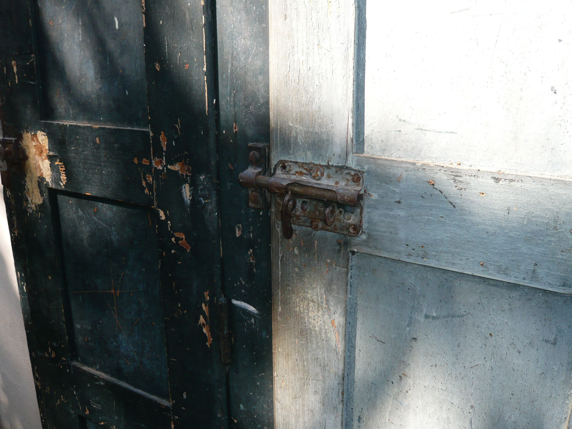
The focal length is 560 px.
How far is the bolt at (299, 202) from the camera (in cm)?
56.1
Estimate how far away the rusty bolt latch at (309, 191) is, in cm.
56.1
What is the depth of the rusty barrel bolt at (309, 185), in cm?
56.1
